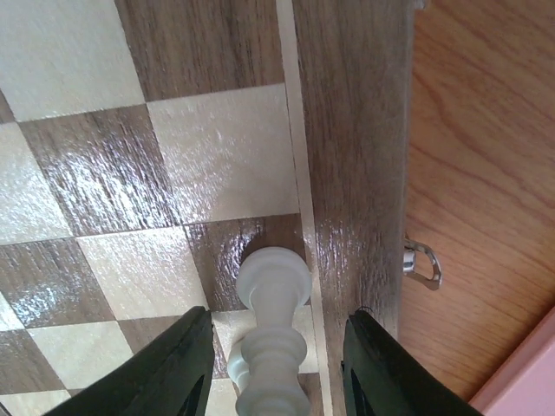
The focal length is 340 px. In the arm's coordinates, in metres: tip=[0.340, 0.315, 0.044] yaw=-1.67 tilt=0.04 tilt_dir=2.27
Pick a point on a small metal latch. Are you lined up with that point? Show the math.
Small metal latch: pixel (432, 283)
Spot straight below the gripper: (282, 314)
Gap right in the picture: about 0.043 m
Gap up in the picture: about 0.008 m
Picture right, in the arm's axes = (cos(yaw), sin(yaw)) = (cos(-1.67), sin(-1.67)) = (-0.099, -0.995)
Picture up, in the arm's axes = (-sin(yaw), cos(yaw)) = (0.995, -0.099)
Move = gap right * picture right + gap up * picture up = 0.043 * (-0.099, -0.995) + 0.008 * (0.995, -0.099) = (0.004, -0.044) m
Goal = tip + move = (0.340, 0.315) + (0.004, -0.044) = (0.344, 0.271) m
Length of the move = sqrt(0.004^2 + (-0.044)^2) = 0.044 m
Lined up (within 0.02 m)? 0.044 >= 0.02, so no
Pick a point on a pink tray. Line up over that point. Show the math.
Pink tray: pixel (534, 357)
Spot straight below the gripper: (282, 314)
Gap right in the picture: about 0.091 m
Gap up in the picture: about -0.030 m
Picture right, in the arm's axes = (cos(yaw), sin(yaw)) = (cos(-1.67), sin(-1.67)) = (-0.099, -0.995)
Picture up, in the arm's axes = (-sin(yaw), cos(yaw)) = (0.995, -0.099)
Move = gap right * picture right + gap up * picture up = 0.091 * (-0.099, -0.995) + (-0.030) * (0.995, -0.099) = (-0.039, -0.088) m
Goal = tip + move = (0.340, 0.315) + (-0.039, -0.088) = (0.301, 0.227) m
Length of the move = sqrt((-0.039)^2 + (-0.088)^2) = 0.096 m
Lined up already (within 0.02 m)? 0.096 >= 0.02, so no
